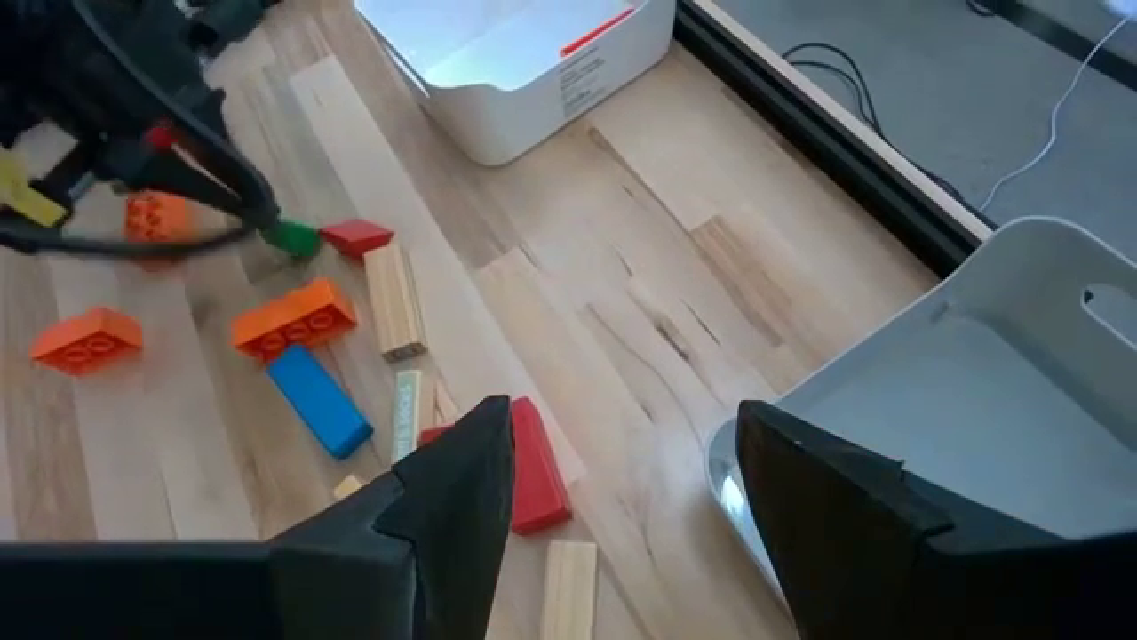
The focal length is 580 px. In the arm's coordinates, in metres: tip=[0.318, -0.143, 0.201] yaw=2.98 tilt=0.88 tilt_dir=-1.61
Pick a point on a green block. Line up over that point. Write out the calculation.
Green block: at (290, 237)
Spot straight below the gripper: (657, 559)
Error right in the picture ≈ -0.232 m
Error up in the picture ≈ 0.202 m
Picture right, in the arm's axes = (cos(yaw), sin(yaw)) = (cos(2.98), sin(2.98)) = (-0.987, 0.161)
Picture up, in the arm's axes = (-sin(yaw), cos(yaw)) = (-0.161, -0.987)
Move = error right × picture right + error up × picture up = -0.232 × (-0.987, 0.161) + 0.202 × (-0.161, -0.987) = (0.196, -0.237) m
Goal = tip + move = (0.318, -0.143) + (0.196, -0.237) = (0.514, -0.380) m
Length of the move = √(0.196² + (-0.237)²) = 0.308 m
Already lined up (within 0.02 m)? 0.308 ≥ 0.02, so no
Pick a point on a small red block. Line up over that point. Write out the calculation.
Small red block: at (357, 237)
Spot straight below the gripper: (657, 559)
Error right in the picture ≈ -0.185 m
Error up in the picture ≈ 0.201 m
Picture right, in the arm's axes = (cos(yaw), sin(yaw)) = (cos(2.98), sin(2.98)) = (-0.987, 0.161)
Picture up, in the arm's axes = (-sin(yaw), cos(yaw)) = (-0.161, -0.987)
Move = error right × picture right + error up × picture up = -0.185 × (-0.987, 0.161) + 0.201 × (-0.161, -0.987) = (0.150, -0.228) m
Goal = tip + move = (0.318, -0.143) + (0.150, -0.228) = (0.468, -0.371) m
Length of the move = √(0.150² + (-0.228)²) = 0.273 m
Already lined up (within 0.02 m)? 0.273 ≥ 0.02, so no
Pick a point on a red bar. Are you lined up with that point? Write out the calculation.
Red bar: at (590, 36)
Spot straight below the gripper: (657, 559)
Error right in the picture ≈ -0.021 m
Error up in the picture ≈ 0.311 m
Picture right, in the arm's axes = (cos(yaw), sin(yaw)) = (cos(2.98), sin(2.98)) = (-0.987, 0.161)
Picture up, in the arm's axes = (-sin(yaw), cos(yaw)) = (-0.161, -0.987)
Move = error right × picture right + error up × picture up = -0.021 × (-0.987, 0.161) + 0.311 × (-0.161, -0.987) = (-0.029, -0.310) m
Goal = tip + move = (0.318, -0.143) + (-0.029, -0.310) = (0.289, -0.453) m
Length of the move = √((-0.029)² + (-0.310)²) = 0.311 m
Lined up (within 0.02 m)? 0.311 ≥ 0.02, so no
